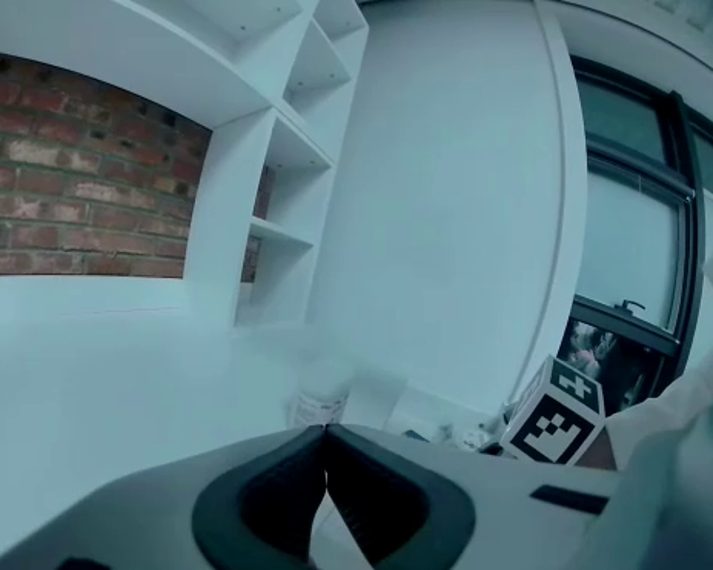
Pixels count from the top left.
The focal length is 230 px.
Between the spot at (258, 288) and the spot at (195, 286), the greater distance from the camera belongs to the spot at (258, 288).
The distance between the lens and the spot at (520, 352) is 73.7 cm.
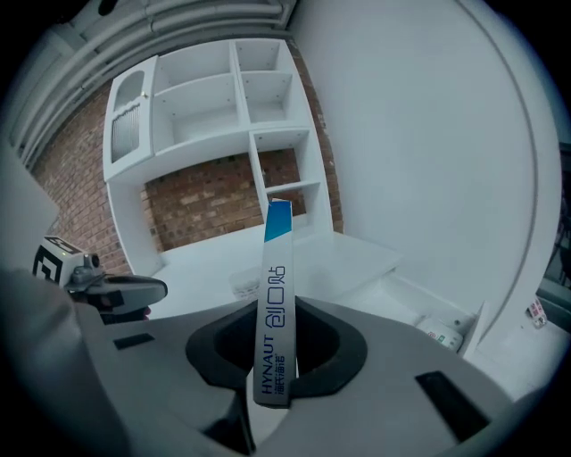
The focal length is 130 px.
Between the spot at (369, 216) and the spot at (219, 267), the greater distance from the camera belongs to the spot at (369, 216).
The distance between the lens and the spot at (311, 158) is 58.4 cm.
